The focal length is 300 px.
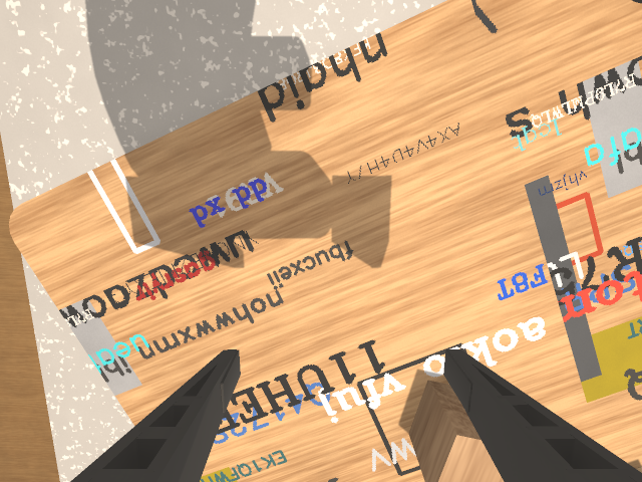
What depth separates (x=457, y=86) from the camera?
0.528ft

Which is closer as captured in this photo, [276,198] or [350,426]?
[276,198]

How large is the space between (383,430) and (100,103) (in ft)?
0.877

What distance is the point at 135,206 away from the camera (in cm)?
17.5

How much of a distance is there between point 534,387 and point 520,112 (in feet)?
0.571

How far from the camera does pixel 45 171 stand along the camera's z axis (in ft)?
0.567

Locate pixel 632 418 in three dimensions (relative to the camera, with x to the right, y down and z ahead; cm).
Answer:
(21.2, 12.1, 20.3)

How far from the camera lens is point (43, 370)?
0.654 ft

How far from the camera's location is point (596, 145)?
0.167m

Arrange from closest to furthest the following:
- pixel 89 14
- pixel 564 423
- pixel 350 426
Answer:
pixel 564 423, pixel 89 14, pixel 350 426

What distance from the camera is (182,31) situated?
158mm

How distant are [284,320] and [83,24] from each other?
196 millimetres

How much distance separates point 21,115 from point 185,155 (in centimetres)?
9.3

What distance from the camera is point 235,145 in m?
0.167

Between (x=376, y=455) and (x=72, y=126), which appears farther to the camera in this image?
(x=376, y=455)

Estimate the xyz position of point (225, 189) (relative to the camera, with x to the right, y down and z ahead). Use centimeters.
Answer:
(-5.5, -3.0, 17.2)

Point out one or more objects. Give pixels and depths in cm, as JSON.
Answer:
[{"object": "block", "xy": [448, 440], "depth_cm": 16.1}]

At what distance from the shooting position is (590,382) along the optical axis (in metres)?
0.198
